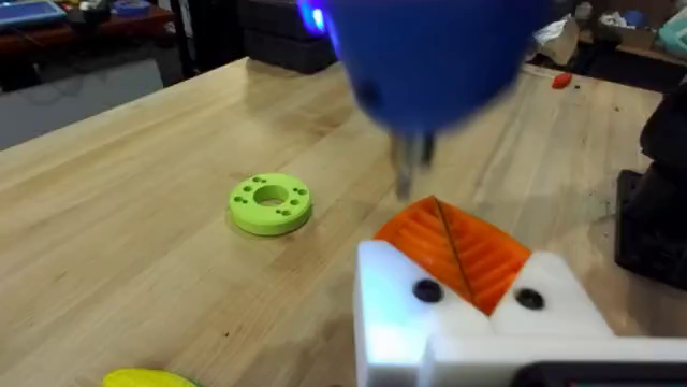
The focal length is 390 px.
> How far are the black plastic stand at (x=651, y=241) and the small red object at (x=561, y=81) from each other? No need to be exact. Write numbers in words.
four hundred seventy-three millimetres
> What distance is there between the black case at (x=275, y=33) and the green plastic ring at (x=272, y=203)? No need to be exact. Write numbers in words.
four hundred thirty-eight millimetres
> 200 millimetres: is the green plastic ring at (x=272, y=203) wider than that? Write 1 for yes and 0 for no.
0
